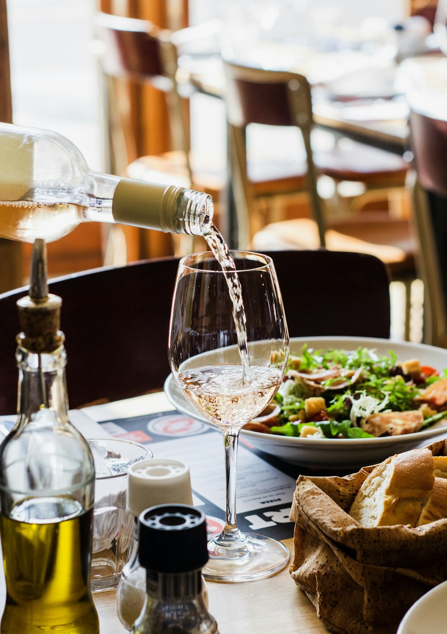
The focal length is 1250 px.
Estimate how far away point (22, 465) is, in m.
0.656
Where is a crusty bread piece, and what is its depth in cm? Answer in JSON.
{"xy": [395, 490], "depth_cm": 75.0}
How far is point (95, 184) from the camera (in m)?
0.802
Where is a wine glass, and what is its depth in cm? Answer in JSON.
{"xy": [229, 378], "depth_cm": 82.2}
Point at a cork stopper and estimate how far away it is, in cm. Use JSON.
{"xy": [39, 308], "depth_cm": 64.3}
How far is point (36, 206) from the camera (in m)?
0.828
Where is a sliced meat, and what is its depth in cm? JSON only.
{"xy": [393, 423], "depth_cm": 97.1}
